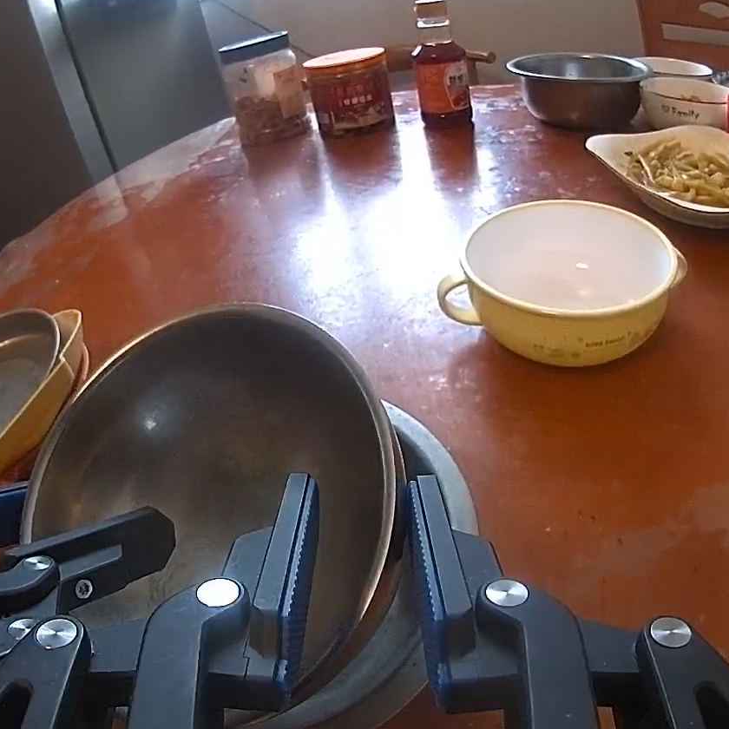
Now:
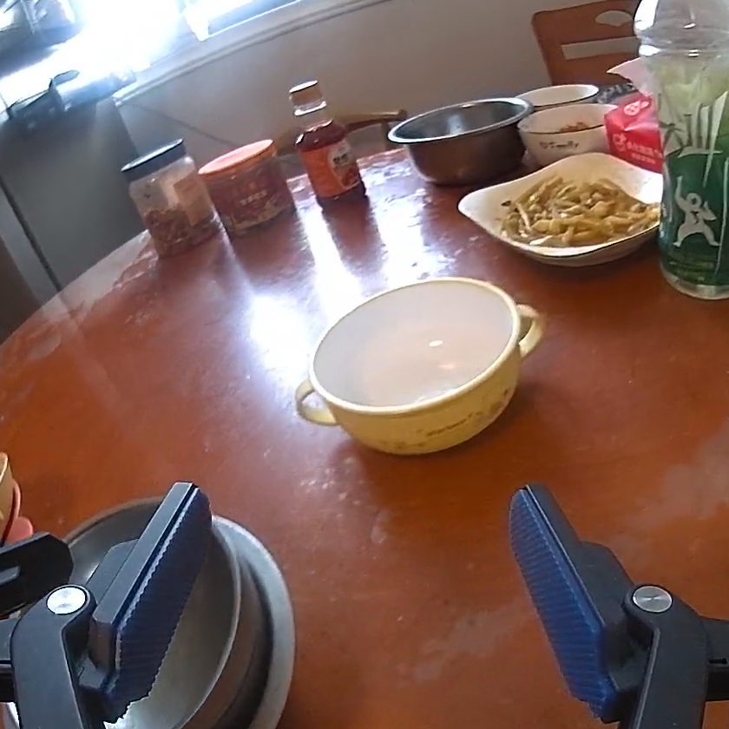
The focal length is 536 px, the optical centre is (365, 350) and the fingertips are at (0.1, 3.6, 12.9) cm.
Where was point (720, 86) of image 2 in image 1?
out of view
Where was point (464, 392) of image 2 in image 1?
[629, 309]
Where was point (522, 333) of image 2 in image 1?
[677, 268]
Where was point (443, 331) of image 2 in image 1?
[591, 253]
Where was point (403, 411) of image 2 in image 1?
[568, 315]
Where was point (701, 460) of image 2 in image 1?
out of view
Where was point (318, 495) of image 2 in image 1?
[450, 393]
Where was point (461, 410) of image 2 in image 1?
[623, 326]
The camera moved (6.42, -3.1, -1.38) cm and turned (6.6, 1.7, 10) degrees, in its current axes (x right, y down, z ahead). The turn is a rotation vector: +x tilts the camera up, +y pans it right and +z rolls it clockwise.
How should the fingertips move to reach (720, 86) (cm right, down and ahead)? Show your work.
Match in image 1: out of view, so can't triangulate
Depth by eye ~ 21.0 cm
Right of the camera ~ 18.6 cm
Down from the camera ~ -13.9 cm
Offset = (right, down, depth) - fingertips = (18.6, -13.9, 21.0) - (0.1, 3.6, 12.9) = (18.5, -17.5, 8.1) cm
If I closed now, would that point be between the fingertips? no
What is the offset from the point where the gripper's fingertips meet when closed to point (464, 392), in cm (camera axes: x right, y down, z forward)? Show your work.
Match in image 1: (629, 309)
Lens distortion: too large to triangulate
Depth by eye ~ 23.1 cm
Right of the camera = (x - centre x) * depth / focal length = (464 - 365) * 23.1 / 536 = 4.3 cm
Down from the camera = (y - centre y) * depth / focal length = (392 - 350) * 23.1 / 536 = 1.8 cm
Offset = (right, down, depth) - fingertips = (4.3, 1.8, 23.1) - (0.1, 3.6, 12.9) = (4.2, -1.8, 10.2) cm
If I closed now, would that point be between the fingertips? no
